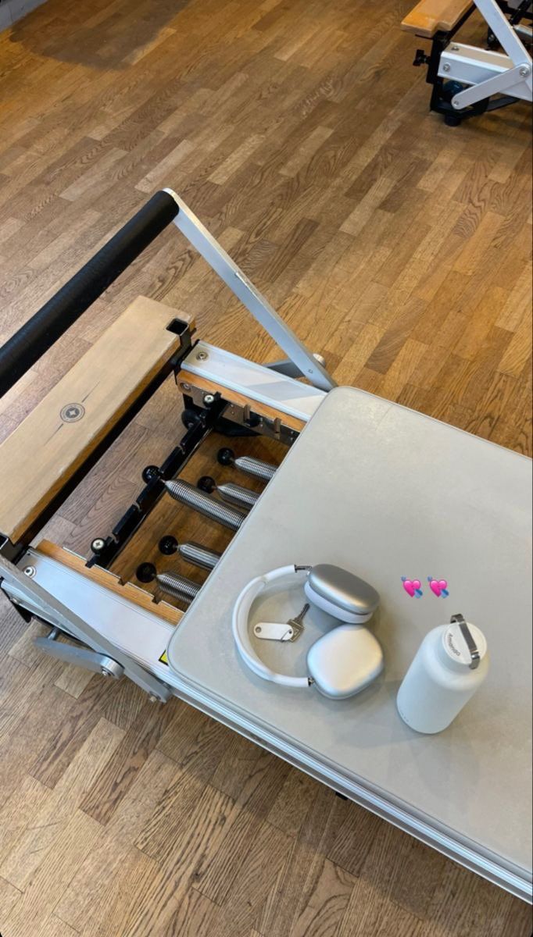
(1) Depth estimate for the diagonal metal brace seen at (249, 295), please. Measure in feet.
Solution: It's roughly 5.0 ft from the lens.
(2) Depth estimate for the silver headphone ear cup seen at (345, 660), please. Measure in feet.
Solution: It's roughly 3.5 ft from the lens.
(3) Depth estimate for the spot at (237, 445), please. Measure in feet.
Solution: It's roughly 6.2 ft from the lens.
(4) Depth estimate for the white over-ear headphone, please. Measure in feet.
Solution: It's roughly 3.5 ft from the lens.
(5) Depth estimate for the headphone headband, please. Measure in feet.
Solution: It's roughly 3.6 ft from the lens.
